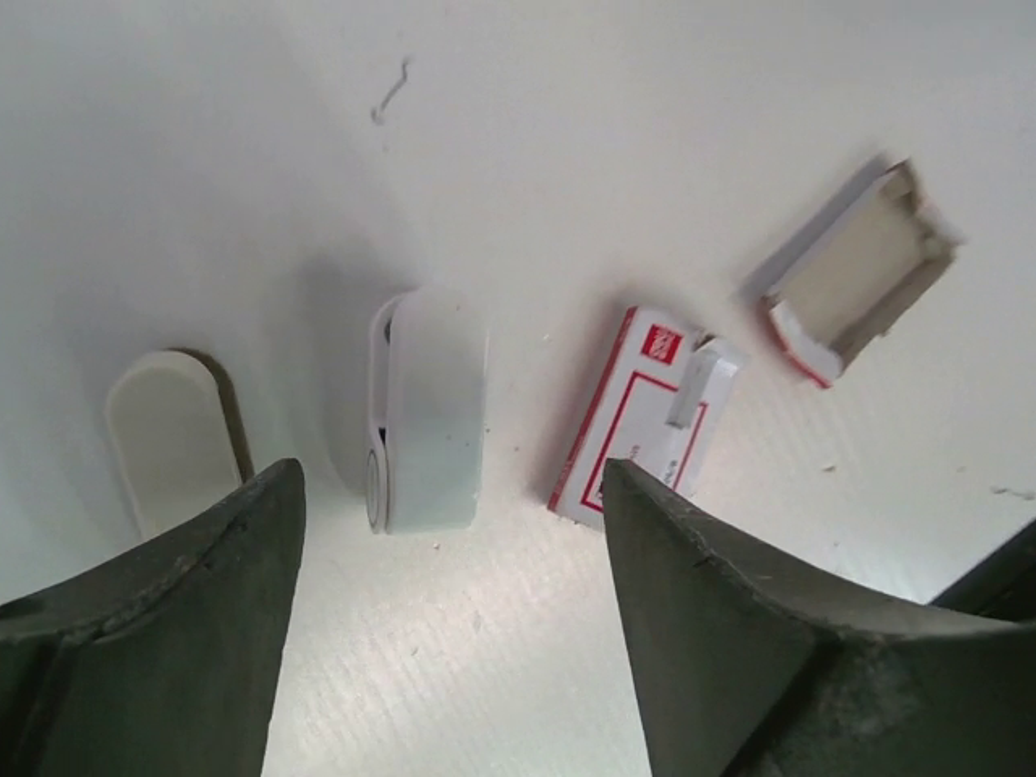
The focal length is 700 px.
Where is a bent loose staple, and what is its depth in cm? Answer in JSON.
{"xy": [392, 89], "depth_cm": 19.8}
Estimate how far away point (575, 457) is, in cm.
20.6
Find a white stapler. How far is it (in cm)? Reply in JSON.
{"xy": [428, 413], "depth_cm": 17.0}
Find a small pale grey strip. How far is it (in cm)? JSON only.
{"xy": [698, 387], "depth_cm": 20.9}
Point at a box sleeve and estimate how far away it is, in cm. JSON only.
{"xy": [630, 421], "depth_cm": 20.4}
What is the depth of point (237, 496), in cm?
12.0
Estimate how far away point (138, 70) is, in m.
0.179
